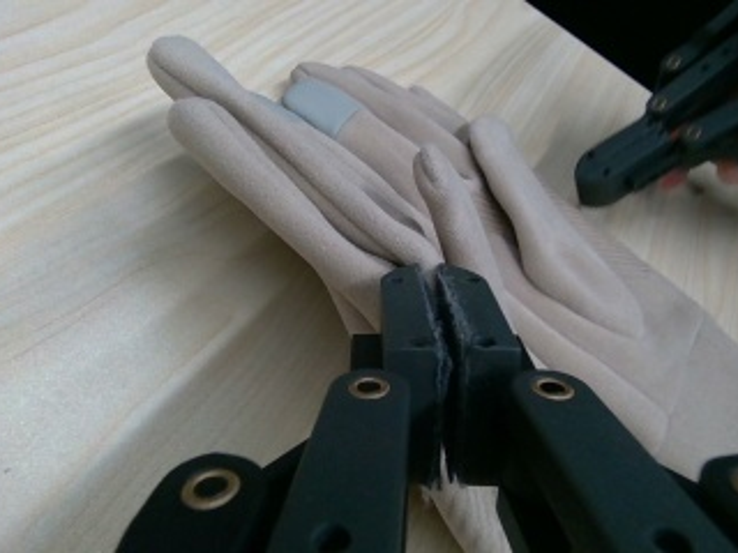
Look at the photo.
Depth reading at the point at (393,300)? Answer in a sentence.
It's 9.3 cm away.
So how far is the point at (393,300) from the point at (732,335)? Tell me briefly.
roughly 22.0 cm
Depth order question: does the point at (524,107) come after the point at (513,268) going away from the camera? True or false?
True.
Which has more distance from the camera: the point at (732,335) or the point at (725,185)? Tell me briefly.
Probably the point at (725,185).
how far away is the point at (644,300) from the camera in this shot
Tell me briefly.
Approximately 21.3 cm.
Please determine how far apart the point at (725,185) and the point at (621,243) are. Tell me briefly.
Just about 14.8 cm.
What's the spatial distance between the point at (513,268) and the point at (524,107)? Answer in a sentence.
I get 13.3 cm.
